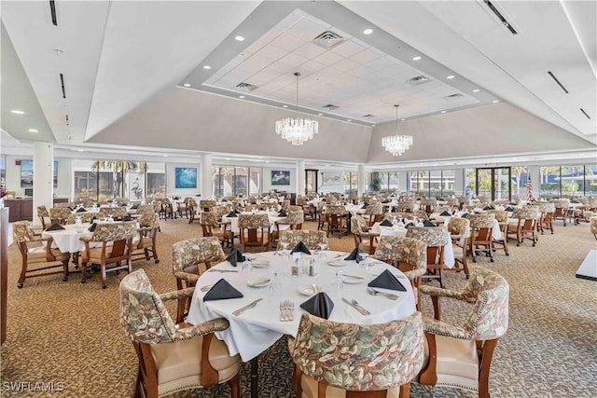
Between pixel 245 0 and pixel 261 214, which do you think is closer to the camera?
pixel 245 0

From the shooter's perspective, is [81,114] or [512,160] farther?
[512,160]

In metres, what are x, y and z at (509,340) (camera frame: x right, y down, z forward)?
(2.14, 1.44, 3.16)

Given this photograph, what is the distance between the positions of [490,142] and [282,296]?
13.1 meters

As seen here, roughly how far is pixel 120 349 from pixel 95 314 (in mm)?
1102

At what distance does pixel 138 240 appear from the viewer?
5.97 metres

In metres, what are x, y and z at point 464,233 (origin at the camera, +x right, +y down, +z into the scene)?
(2.86, 0.60, 5.37)

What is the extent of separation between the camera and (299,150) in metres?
14.3

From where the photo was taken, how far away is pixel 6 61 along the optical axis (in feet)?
12.7

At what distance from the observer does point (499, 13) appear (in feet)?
9.07

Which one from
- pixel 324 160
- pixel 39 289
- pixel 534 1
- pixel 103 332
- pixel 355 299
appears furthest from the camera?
pixel 324 160

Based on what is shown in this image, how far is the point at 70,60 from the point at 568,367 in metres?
5.81

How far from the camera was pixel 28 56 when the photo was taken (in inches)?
133

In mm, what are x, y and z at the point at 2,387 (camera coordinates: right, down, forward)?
(-2345, 1492, 2465)

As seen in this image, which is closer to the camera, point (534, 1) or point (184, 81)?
point (534, 1)

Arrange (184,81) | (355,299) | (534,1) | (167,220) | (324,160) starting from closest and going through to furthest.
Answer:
(355,299) → (534,1) → (184,81) → (167,220) → (324,160)

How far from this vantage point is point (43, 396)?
2.37 metres

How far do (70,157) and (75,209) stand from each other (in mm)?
6834

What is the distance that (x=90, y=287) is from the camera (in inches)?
189

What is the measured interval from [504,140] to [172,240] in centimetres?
1235

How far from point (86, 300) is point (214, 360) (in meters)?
3.34

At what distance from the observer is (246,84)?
859 centimetres

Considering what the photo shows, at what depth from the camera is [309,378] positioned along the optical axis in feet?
5.61
